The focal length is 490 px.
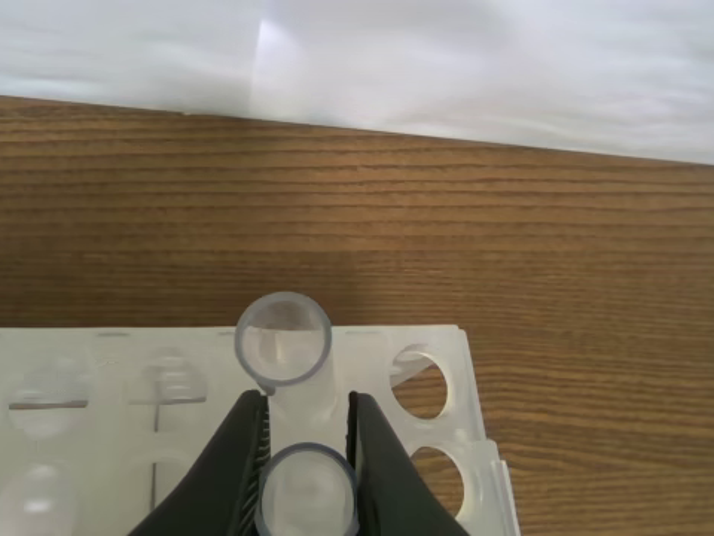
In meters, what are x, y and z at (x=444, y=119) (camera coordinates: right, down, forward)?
(0.048, -0.083, 0.281)

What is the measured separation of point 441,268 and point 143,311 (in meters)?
0.145

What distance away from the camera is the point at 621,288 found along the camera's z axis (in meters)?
0.279

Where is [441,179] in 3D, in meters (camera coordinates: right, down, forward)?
(0.046, -0.049, 0.278)

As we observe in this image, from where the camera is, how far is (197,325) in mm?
205

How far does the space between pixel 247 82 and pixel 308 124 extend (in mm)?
43

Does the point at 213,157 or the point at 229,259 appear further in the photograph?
the point at 213,157

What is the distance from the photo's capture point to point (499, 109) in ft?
0.914

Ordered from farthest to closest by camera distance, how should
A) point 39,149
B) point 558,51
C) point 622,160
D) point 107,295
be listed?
point 622,160 > point 558,51 > point 39,149 > point 107,295

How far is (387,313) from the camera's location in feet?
0.766

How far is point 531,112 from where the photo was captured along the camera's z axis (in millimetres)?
284

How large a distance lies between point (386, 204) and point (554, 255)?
0.316 feet

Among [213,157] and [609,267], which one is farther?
[609,267]

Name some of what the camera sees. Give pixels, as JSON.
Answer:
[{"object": "racked test tube", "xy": [307, 499]}]

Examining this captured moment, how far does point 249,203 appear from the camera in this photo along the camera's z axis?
0.238 meters

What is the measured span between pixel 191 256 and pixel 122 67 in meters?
0.100

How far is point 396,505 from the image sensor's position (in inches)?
2.56

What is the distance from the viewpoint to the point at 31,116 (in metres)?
0.227
